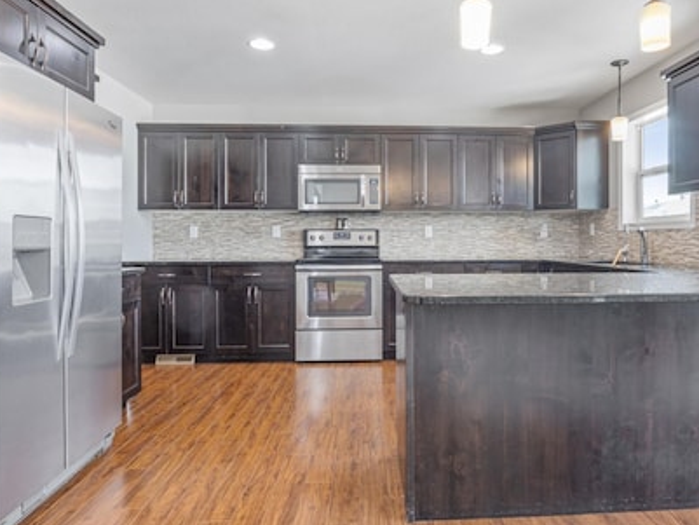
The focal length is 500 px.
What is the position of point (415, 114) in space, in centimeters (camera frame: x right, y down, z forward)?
(71, -155, 510)

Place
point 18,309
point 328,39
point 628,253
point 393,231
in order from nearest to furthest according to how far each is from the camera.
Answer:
1. point 18,309
2. point 328,39
3. point 628,253
4. point 393,231

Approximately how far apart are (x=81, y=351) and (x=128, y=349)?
3.78ft

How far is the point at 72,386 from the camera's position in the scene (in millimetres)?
2243

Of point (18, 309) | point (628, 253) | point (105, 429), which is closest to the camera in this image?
point (18, 309)

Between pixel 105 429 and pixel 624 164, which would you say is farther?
pixel 624 164

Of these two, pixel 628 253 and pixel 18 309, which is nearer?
pixel 18 309

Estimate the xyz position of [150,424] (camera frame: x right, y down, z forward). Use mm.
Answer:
(-1137, 935, 3057)

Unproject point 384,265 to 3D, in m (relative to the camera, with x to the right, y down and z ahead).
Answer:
(0.34, 0.03, 4.59)

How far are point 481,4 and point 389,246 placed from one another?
3502 millimetres

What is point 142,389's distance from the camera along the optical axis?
3767mm

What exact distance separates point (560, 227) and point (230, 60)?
140 inches

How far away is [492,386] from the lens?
74.7 inches

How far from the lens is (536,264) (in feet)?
15.4

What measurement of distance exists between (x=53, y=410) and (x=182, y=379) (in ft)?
6.40

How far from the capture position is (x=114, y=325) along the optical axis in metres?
2.60

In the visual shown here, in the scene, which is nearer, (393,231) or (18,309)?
(18,309)

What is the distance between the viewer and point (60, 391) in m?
2.16

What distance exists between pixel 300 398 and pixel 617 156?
338cm

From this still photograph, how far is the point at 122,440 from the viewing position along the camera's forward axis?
9.30ft

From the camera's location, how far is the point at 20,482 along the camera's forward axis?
1.94m

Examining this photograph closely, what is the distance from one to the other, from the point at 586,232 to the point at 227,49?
3.73 meters

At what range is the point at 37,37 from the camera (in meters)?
2.24
